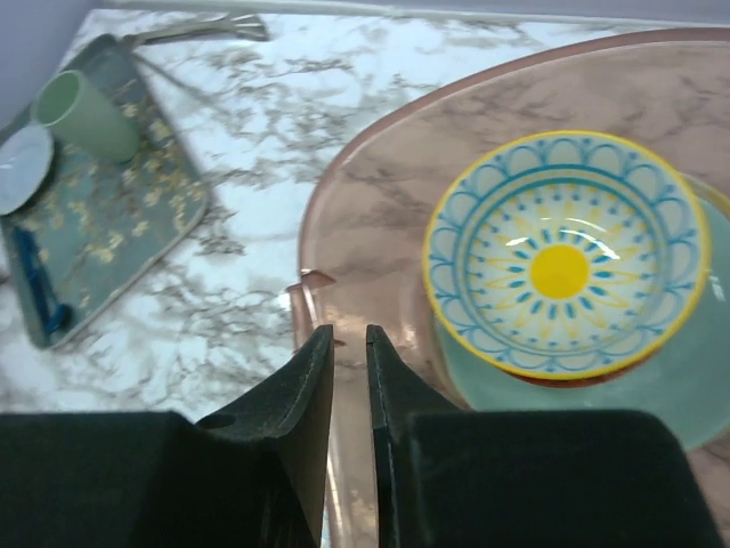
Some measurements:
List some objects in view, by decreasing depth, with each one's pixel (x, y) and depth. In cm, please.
- white saucer: [26, 156]; 68.7 cm
- green floral tray: [97, 226]; 59.7 cm
- metal fork: [249, 26]; 59.4 cm
- green cup: [69, 105]; 56.3 cm
- clear pink plastic tray: [667, 91]; 39.0 cm
- light green plate: [686, 384]; 26.2 cm
- yellow blue patterned bowl: [568, 255]; 24.2 cm

